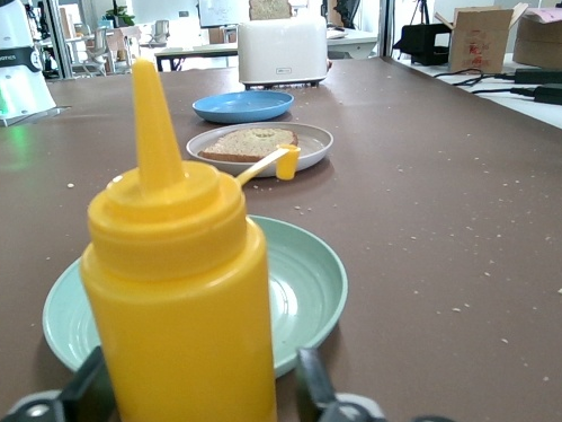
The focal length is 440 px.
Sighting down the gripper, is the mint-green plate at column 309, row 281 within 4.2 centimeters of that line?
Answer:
No.
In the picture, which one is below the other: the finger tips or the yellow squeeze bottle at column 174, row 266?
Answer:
The finger tips.
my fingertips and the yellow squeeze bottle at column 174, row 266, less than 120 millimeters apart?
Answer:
Yes.
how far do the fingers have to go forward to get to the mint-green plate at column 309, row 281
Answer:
Approx. 145 millimeters.
